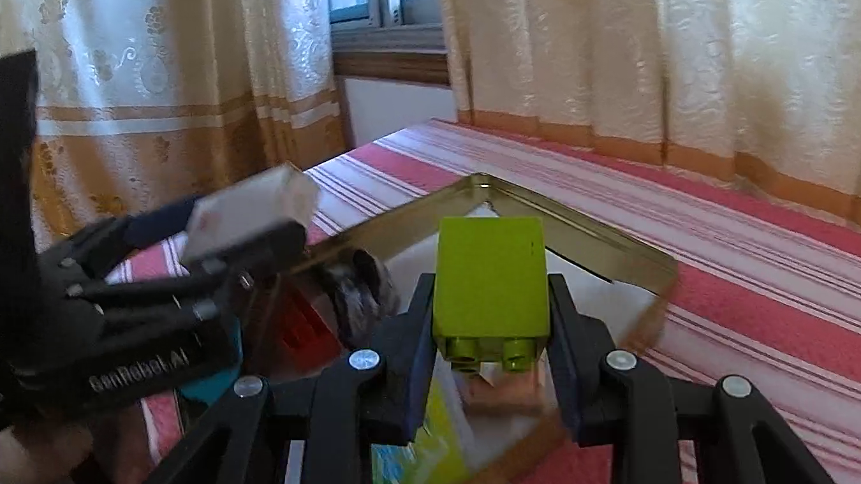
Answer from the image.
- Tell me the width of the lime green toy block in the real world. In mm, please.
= 31
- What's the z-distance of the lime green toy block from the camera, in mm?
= 107
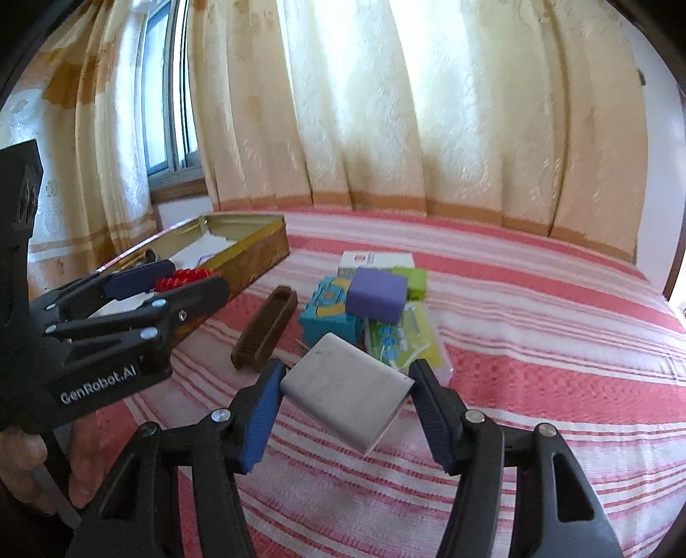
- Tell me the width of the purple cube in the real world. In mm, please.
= 38
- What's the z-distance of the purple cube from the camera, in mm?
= 172
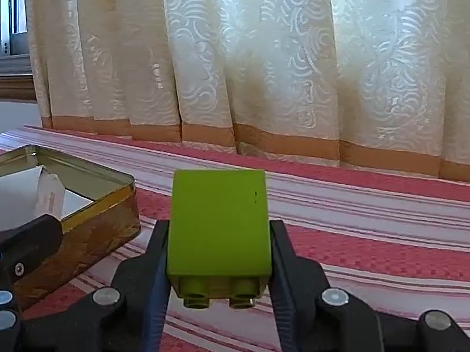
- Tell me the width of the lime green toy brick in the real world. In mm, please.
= 31
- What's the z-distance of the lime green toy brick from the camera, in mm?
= 100
